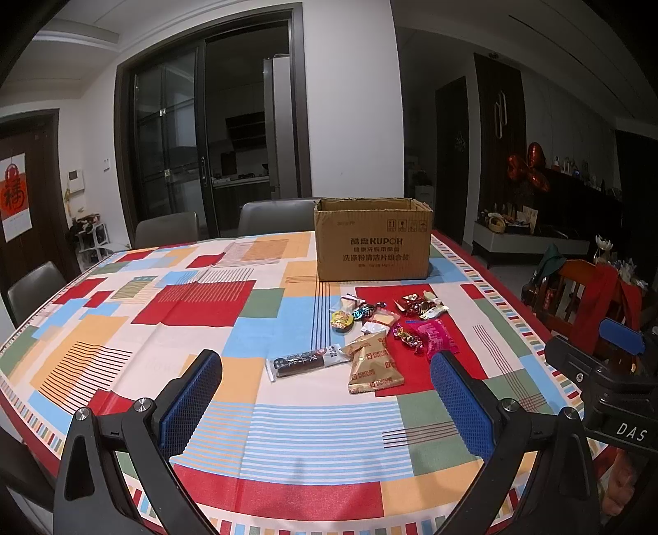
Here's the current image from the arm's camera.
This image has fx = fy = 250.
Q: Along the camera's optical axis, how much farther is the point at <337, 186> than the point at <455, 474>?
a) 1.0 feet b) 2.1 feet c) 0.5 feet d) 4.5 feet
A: d) 4.5 feet
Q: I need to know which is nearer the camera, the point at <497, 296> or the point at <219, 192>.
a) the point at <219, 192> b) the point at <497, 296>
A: b) the point at <497, 296>
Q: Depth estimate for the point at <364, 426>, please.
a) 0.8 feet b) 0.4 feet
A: a) 0.8 feet
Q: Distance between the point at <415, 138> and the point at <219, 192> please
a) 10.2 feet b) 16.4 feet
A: a) 10.2 feet
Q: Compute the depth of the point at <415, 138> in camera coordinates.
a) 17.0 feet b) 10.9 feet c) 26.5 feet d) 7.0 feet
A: b) 10.9 feet
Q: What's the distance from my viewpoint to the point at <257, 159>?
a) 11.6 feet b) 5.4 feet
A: a) 11.6 feet
